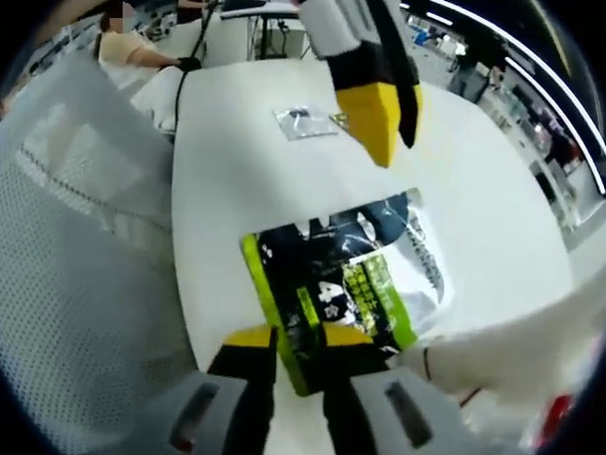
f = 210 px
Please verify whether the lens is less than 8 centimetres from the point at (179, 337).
no

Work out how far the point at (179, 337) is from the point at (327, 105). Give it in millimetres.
307 millimetres

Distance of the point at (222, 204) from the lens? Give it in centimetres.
15.7 centimetres

